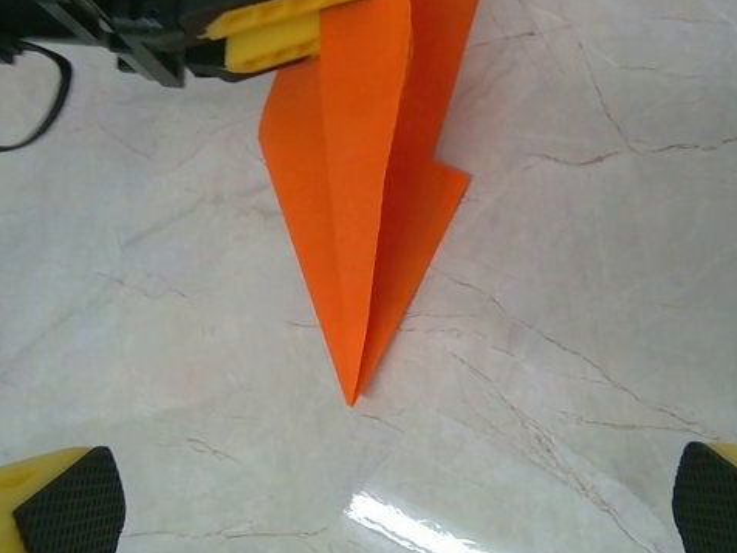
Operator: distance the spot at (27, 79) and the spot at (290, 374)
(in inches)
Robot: 12.3 inches
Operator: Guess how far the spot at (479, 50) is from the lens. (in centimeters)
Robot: 22.1 centimeters
